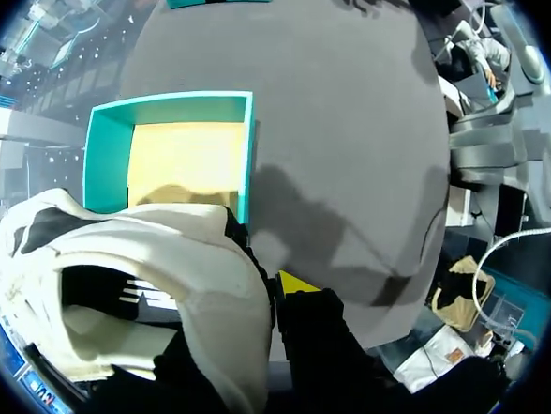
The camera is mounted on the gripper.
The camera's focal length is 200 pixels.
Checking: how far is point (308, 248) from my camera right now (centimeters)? Approximately 42.3 centimeters
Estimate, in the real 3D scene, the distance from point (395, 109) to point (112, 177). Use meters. Approximately 0.685 meters
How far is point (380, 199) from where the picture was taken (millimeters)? Approximately 427 millimeters
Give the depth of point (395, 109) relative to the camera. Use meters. Approximately 0.404 meters
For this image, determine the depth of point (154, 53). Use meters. Approximately 0.319 meters
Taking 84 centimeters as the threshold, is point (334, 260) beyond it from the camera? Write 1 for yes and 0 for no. 0
